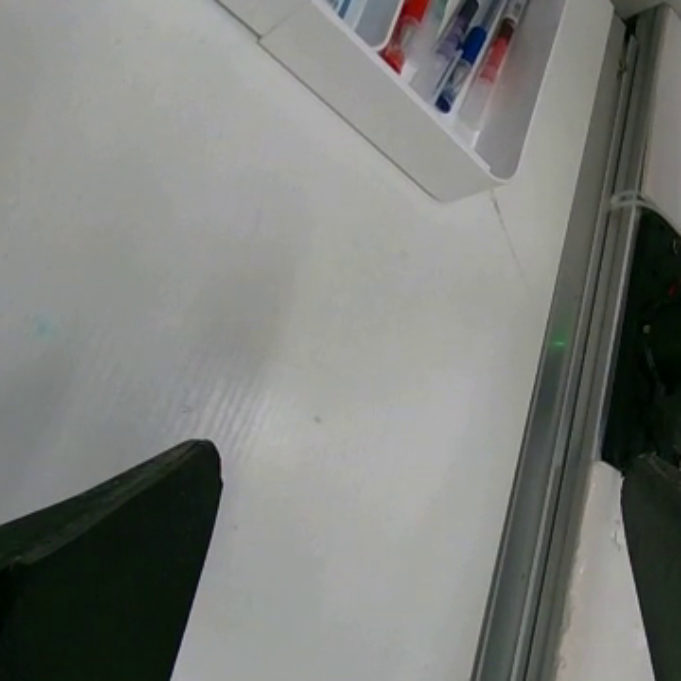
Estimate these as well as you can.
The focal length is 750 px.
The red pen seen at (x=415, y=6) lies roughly 32.5 cm from the fingertips.
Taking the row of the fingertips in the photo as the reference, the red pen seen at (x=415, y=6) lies above it.
